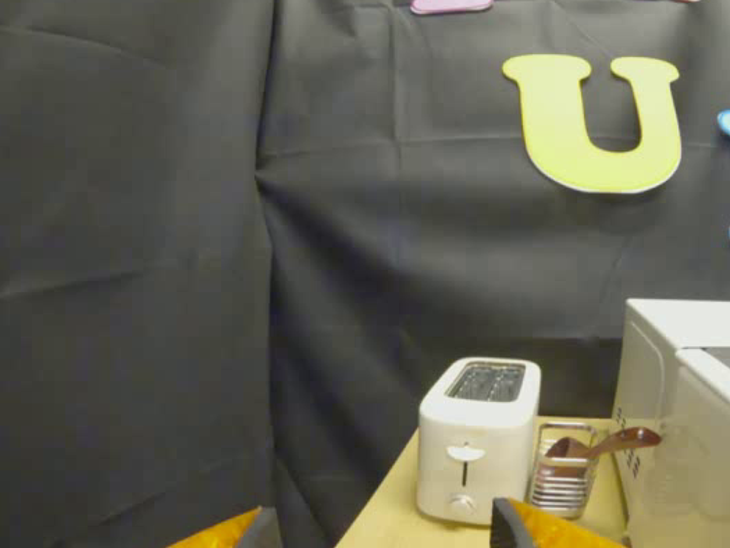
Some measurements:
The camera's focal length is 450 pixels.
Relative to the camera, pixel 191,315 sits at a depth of 706 millimeters.
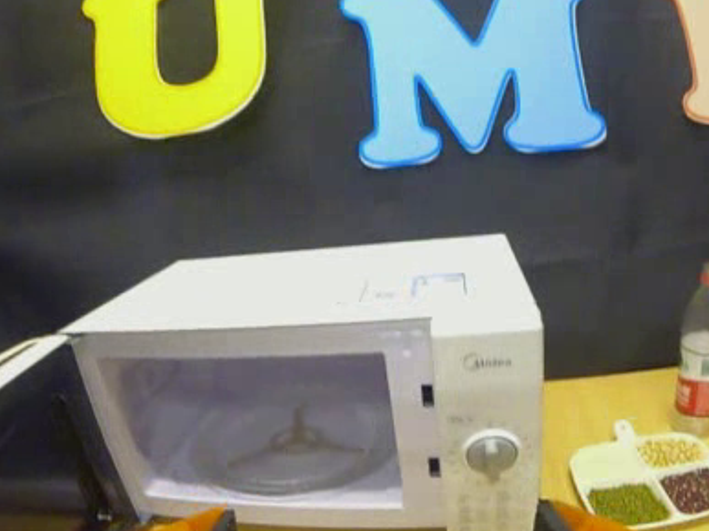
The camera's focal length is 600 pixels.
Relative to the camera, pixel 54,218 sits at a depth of 853 millimeters.
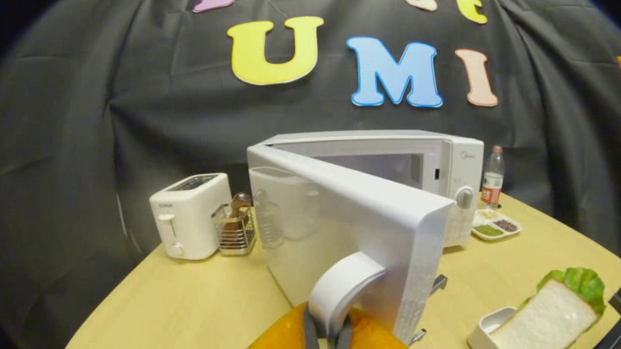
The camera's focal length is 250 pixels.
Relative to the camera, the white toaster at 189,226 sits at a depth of 485 millimeters.
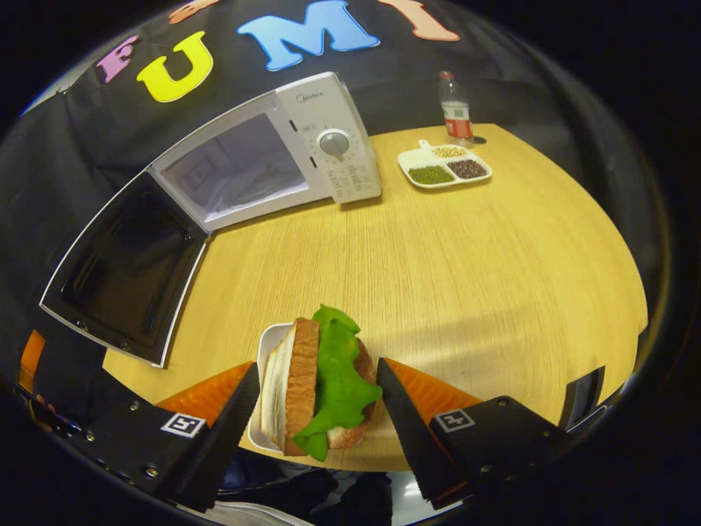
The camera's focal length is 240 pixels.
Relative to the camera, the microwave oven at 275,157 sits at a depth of 450 millimeters.
